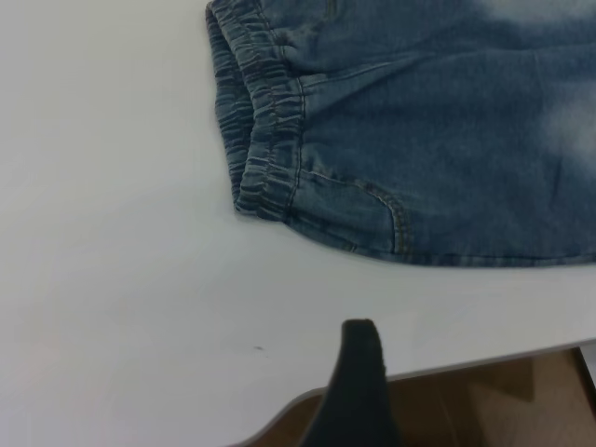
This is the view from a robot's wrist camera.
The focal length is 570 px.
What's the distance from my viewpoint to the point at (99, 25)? Close to 48.6 cm.
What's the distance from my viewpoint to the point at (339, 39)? Close to 44.5 cm.
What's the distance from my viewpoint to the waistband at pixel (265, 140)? Close to 42.2 cm.
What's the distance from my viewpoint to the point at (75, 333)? Close to 38.7 cm.
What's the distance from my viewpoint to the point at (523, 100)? Close to 41.7 cm.
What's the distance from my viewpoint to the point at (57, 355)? Close to 38.2 cm.
